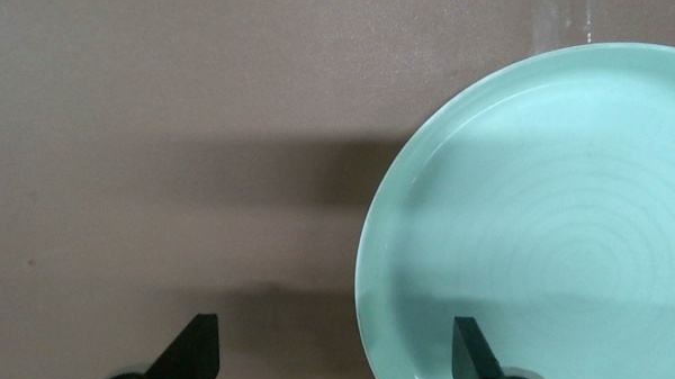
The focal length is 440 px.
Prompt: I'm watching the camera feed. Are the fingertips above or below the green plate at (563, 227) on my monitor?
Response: In the shot, the fingertips are below the green plate at (563, 227).

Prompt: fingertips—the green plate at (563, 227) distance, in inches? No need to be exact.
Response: I estimate 4 inches.

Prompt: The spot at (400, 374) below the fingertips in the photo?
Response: Yes.

